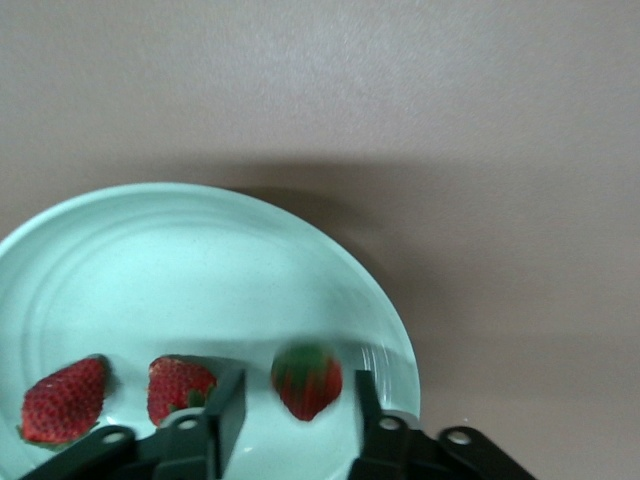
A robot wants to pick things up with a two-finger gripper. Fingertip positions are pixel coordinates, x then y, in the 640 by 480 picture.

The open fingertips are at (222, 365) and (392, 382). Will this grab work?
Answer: No

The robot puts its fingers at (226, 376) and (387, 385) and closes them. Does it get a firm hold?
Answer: No

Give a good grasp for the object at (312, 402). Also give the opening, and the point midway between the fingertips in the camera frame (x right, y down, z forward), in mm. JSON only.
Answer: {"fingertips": [[283, 308], [322, 441]], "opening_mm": 74, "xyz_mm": [-9, 63, 179]}

